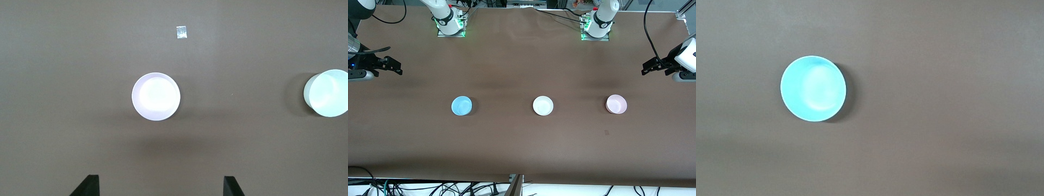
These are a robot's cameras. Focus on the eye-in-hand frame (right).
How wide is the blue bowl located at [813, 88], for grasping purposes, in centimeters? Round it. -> 12
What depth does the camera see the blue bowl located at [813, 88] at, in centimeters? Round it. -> 54
